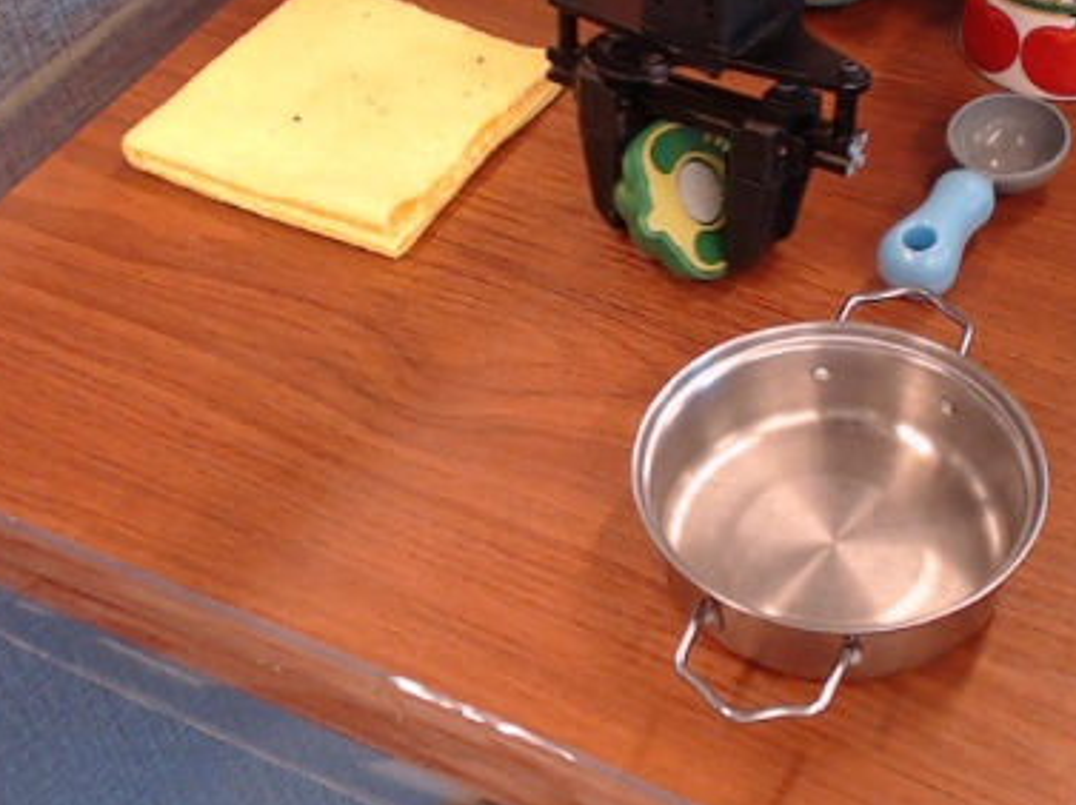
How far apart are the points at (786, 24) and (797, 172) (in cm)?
4.2
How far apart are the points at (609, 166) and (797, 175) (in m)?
0.059
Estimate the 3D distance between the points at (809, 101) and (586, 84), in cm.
6.6
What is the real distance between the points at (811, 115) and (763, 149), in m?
0.018
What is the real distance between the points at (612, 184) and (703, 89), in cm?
4.2
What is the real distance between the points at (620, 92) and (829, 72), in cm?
6.6
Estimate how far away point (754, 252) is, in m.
0.496
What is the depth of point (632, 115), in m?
0.505
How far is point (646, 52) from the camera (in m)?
0.508
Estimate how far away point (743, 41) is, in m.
0.473
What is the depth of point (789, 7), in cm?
49.0
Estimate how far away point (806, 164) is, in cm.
48.8
